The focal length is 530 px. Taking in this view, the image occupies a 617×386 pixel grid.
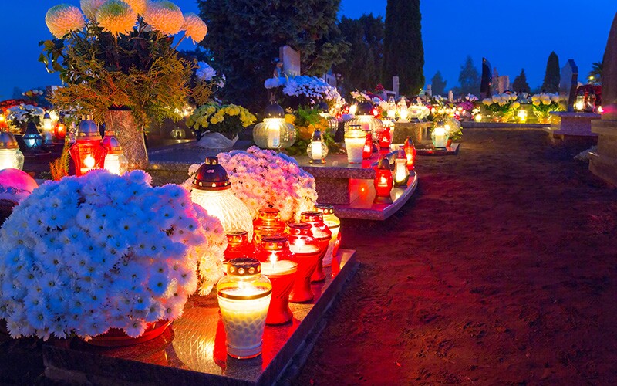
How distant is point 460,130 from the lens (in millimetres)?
14570

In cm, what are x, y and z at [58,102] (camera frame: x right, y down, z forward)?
(-190, -69, 404)

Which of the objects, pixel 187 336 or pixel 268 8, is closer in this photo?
pixel 187 336

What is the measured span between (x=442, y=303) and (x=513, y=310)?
44cm

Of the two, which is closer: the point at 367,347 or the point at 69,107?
the point at 367,347

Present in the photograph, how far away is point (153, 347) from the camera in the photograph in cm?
239

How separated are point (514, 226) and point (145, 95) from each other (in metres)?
3.84

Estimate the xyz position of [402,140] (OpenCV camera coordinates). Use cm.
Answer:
(235, -133, 1341)

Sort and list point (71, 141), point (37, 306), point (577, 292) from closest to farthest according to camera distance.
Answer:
point (37, 306) < point (577, 292) < point (71, 141)

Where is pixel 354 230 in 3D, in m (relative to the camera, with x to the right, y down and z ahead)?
(0.49, 0.40, 5.64)

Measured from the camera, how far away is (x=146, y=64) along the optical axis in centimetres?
418

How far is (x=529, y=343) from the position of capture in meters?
2.98

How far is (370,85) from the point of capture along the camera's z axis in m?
33.0

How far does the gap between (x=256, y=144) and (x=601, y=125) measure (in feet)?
19.0

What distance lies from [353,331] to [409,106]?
13028 mm

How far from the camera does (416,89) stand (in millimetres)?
29797

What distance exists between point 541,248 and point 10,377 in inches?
164

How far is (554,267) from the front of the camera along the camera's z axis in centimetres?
426

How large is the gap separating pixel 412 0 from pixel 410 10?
1.70 feet

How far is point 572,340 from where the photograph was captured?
9.83 ft

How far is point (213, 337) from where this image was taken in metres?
2.53

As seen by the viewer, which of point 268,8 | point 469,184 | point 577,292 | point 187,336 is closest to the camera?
point 187,336

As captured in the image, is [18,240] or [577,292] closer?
[18,240]
